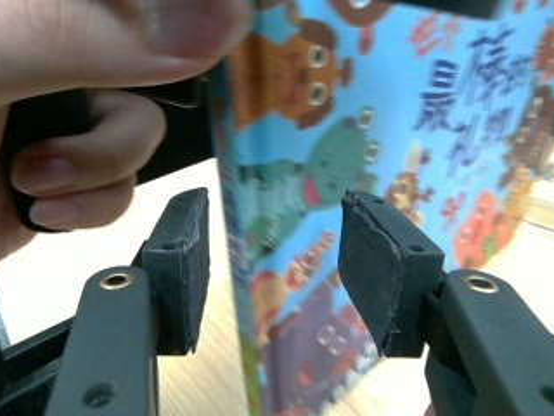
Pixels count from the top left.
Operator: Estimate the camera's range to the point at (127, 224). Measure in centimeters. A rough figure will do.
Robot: Somewhere near 35 cm.
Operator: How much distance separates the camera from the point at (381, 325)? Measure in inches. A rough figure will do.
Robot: Its depth is about 4 in.
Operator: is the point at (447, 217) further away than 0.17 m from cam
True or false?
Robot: true
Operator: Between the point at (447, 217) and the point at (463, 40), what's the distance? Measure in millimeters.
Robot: approx 95 mm
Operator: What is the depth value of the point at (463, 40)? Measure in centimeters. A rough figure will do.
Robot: Around 17 cm.
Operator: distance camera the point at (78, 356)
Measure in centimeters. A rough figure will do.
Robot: About 6 cm from the camera.
